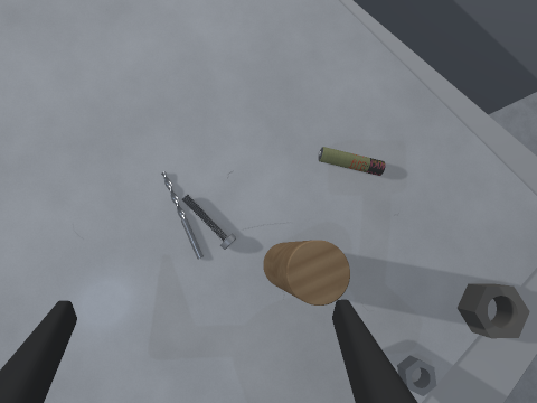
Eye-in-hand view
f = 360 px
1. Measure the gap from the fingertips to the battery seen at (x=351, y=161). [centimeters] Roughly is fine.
15 cm
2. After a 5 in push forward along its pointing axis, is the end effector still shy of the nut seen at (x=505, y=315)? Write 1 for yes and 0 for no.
0
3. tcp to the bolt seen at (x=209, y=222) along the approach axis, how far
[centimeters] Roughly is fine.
9 cm
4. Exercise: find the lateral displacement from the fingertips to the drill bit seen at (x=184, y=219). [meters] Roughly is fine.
Left by 0.02 m
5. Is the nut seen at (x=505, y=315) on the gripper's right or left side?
Right
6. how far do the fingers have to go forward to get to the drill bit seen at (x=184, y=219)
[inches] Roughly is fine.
4 in
